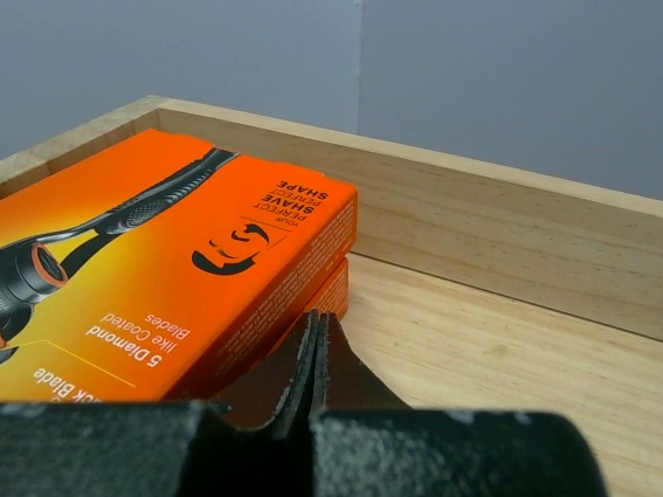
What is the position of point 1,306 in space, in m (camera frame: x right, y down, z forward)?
(-0.080, 0.014, 0.111)

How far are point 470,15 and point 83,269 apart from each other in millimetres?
345

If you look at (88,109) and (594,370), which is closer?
(594,370)

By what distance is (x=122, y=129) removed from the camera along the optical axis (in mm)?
200

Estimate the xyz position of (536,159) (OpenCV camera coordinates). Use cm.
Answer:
(17.8, -7.7, 39.7)

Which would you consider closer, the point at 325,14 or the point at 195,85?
the point at 325,14

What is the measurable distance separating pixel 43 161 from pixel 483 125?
338mm

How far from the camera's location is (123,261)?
12.4cm

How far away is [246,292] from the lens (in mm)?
116

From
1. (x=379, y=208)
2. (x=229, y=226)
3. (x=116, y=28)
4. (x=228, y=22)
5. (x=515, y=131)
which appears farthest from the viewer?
(x=116, y=28)

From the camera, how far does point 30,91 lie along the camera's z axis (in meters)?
0.505

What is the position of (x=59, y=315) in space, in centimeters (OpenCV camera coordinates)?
(-6.5, 1.6, 10.9)

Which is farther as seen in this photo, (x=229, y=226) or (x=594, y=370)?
(x=594, y=370)

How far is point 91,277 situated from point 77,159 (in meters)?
0.086

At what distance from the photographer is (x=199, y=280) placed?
0.389 feet

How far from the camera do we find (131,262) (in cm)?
12.3

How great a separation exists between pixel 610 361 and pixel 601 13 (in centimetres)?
26.6

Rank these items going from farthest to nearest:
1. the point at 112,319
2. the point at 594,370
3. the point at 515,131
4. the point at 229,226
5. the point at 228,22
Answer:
the point at 228,22, the point at 515,131, the point at 594,370, the point at 229,226, the point at 112,319

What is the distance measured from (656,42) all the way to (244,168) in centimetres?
32.1

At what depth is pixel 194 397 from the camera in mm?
103

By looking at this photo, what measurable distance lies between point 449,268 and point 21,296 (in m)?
0.153

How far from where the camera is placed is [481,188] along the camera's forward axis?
0.174 meters

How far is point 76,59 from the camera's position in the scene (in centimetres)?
47.7
